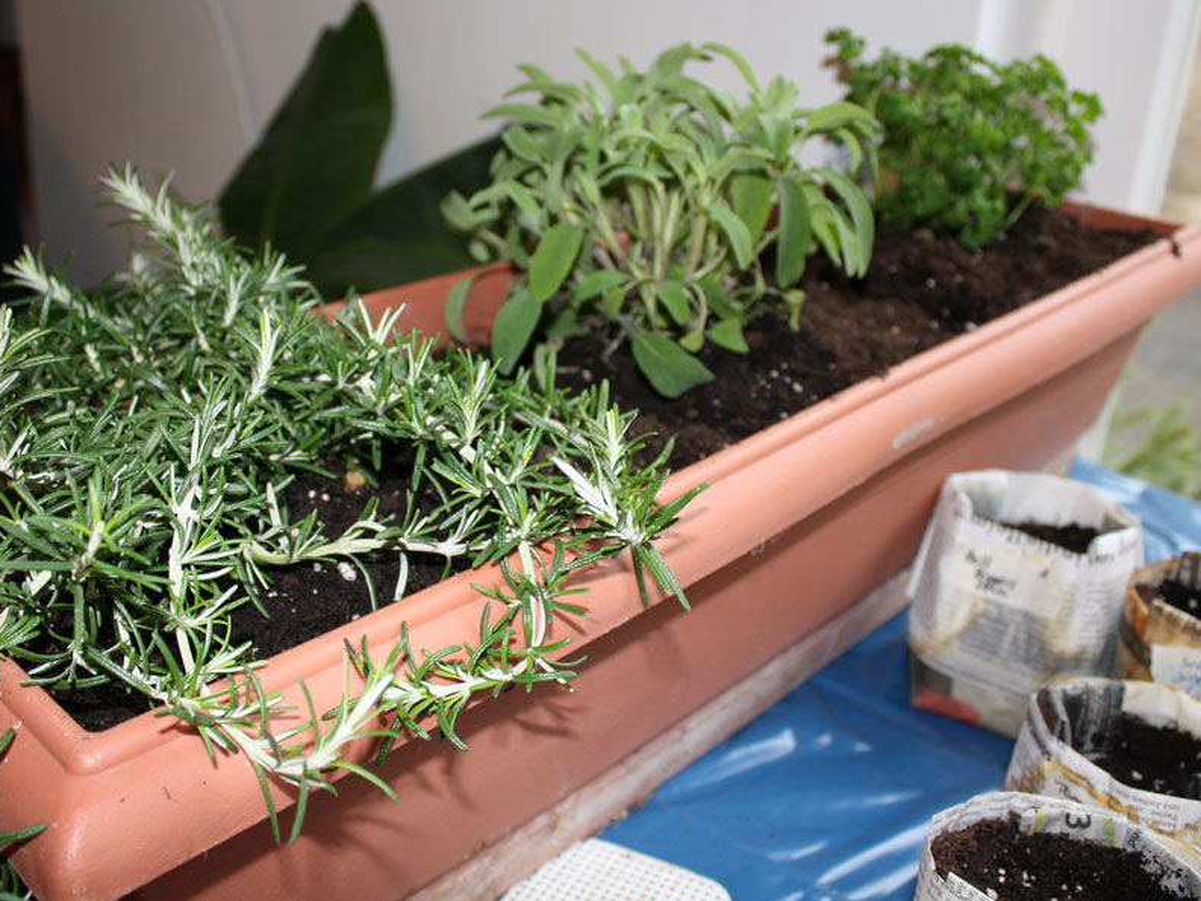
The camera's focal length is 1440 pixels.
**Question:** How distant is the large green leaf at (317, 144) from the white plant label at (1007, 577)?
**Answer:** 534 millimeters

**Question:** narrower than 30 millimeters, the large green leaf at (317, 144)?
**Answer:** no

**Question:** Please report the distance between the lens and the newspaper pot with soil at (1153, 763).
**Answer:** 424 millimeters

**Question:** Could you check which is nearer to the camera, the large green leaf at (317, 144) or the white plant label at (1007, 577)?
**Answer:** the white plant label

